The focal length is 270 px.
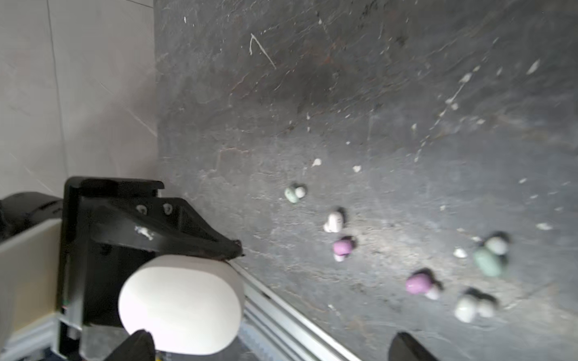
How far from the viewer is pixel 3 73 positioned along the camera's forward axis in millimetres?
491

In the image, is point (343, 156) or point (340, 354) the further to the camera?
point (340, 354)

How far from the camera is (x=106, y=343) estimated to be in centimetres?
13.7

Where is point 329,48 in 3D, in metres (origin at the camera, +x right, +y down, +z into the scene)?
(0.042, -0.132, 0.298)

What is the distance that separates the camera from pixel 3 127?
1.656 ft

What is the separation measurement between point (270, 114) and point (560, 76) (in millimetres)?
271

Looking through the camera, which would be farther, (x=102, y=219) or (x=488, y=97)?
(x=488, y=97)

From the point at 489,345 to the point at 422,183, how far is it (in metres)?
0.13

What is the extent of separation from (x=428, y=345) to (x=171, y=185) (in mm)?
557

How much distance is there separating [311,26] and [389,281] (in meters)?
0.27

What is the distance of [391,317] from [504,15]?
254 millimetres

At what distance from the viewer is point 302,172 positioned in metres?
0.34

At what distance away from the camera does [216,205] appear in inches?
19.28

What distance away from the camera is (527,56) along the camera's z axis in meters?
0.20

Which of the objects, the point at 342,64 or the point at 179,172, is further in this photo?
the point at 179,172

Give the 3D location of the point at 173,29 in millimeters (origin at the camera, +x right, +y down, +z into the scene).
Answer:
(-228, -277, 528)

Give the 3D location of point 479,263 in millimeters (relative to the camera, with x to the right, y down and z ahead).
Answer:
(143, 59, 212)

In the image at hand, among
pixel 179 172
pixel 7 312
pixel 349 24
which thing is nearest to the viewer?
pixel 7 312

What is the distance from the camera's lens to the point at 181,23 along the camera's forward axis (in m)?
0.51

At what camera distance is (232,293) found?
124 mm

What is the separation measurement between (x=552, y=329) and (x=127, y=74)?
2.638ft

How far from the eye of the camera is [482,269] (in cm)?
21.2

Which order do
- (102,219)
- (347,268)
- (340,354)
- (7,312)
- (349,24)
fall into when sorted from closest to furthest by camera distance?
(7,312) < (102,219) < (349,24) < (347,268) < (340,354)
